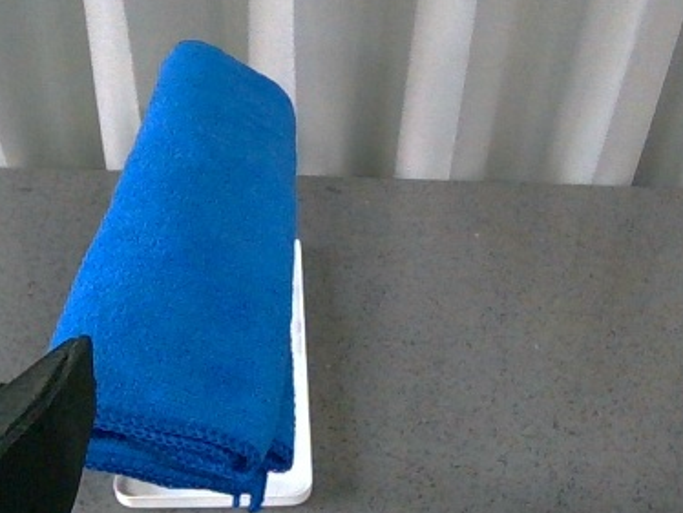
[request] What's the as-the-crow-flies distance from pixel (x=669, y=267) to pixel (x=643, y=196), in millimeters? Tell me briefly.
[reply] Looks like 124 millimeters.
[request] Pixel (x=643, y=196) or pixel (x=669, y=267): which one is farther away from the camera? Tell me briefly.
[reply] Probably pixel (x=643, y=196).
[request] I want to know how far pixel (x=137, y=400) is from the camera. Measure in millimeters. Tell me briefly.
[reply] 253 millimeters from the camera.
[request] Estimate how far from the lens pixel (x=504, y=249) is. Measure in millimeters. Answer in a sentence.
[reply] It's about 626 millimeters away.
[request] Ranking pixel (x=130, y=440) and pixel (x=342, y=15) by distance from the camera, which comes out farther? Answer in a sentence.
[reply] Pixel (x=342, y=15) is farther.
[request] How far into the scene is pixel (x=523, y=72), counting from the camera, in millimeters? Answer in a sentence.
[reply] It's about 686 millimeters away.
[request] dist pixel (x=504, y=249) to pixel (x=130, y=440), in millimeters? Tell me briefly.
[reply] About 432 millimeters apart.
